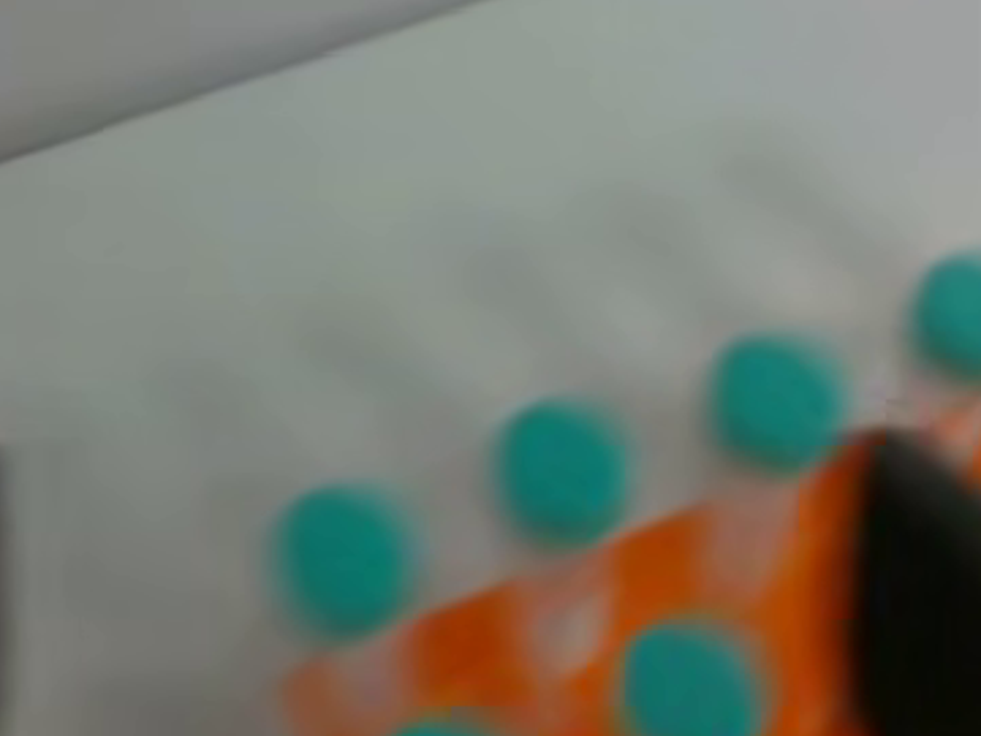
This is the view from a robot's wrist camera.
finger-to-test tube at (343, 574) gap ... 0.11 m
